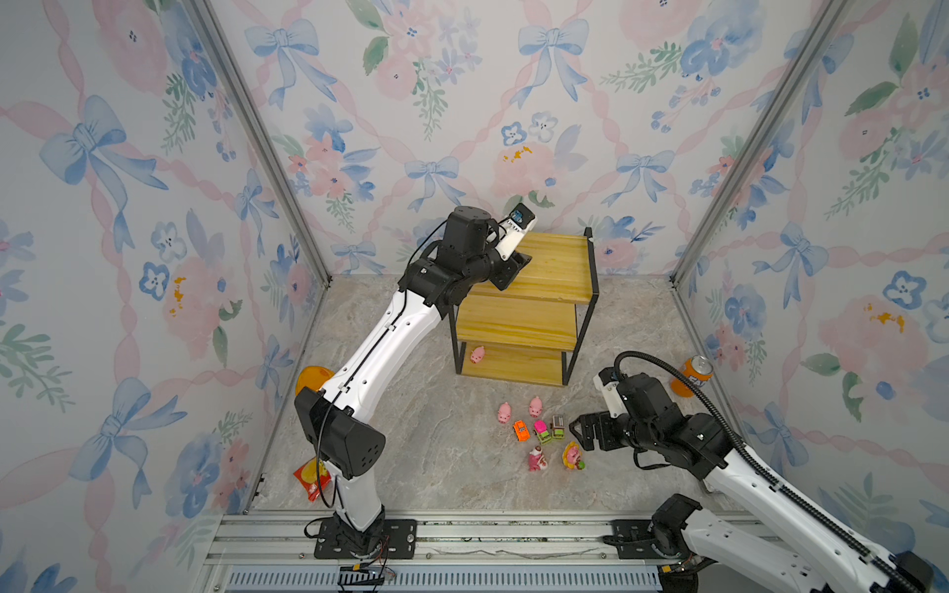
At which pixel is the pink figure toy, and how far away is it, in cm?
(537, 462), 81.7 cm
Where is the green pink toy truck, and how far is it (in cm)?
(539, 427), 87.8 cm
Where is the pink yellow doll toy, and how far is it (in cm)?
(572, 456), 81.7 cm
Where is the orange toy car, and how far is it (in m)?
(522, 433), 0.877 m
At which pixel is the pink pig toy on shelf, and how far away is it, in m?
(476, 356), 0.997 m
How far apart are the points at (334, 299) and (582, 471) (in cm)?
87.1
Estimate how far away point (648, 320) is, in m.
1.115
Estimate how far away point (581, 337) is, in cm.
79.8
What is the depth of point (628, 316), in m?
1.128
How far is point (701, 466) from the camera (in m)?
0.515
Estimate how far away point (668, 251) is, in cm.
118.4
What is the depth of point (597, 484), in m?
0.829
